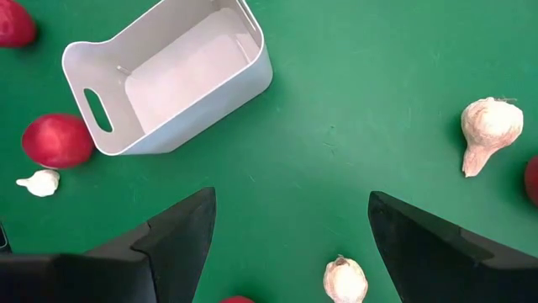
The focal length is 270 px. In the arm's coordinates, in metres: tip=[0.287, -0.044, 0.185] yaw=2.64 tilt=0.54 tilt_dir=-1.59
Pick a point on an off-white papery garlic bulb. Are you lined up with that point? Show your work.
Off-white papery garlic bulb: at (39, 184)
Where the gripper would land: (327, 190)
Error right in the picture ≈ -0.362 m
Error up in the picture ≈ 0.005 m
Picture right, in the arm's axes = (cos(yaw), sin(yaw)) = (cos(2.64), sin(2.64)) = (-0.877, 0.481)
Picture up, in the arm's axes = (-sin(yaw), cos(yaw)) = (-0.481, -0.877)
Move = error right · picture right + error up · picture up = -0.362 · (-0.877, 0.481) + 0.005 · (-0.481, -0.877) = (0.315, -0.179) m
New position = tip + move = (0.287, -0.044) + (0.315, -0.179) = (0.602, -0.223) m
Length of the move = √(0.315² + (-0.179)²) = 0.362 m
Lined up (within 0.02 m)? 0.362 ≥ 0.02, so no
